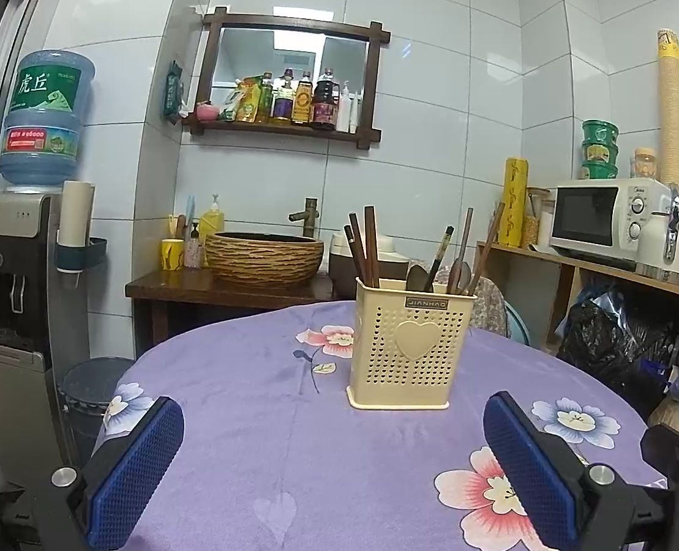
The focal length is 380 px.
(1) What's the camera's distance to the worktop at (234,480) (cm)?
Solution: about 28.1 centimeters
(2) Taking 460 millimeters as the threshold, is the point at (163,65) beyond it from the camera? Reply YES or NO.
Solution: YES
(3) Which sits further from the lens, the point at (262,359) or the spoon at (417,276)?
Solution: the point at (262,359)
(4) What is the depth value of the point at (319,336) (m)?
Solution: about 0.685 meters
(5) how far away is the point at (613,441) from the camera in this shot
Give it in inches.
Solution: about 14.2 inches
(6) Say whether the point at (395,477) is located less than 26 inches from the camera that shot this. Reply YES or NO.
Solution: YES
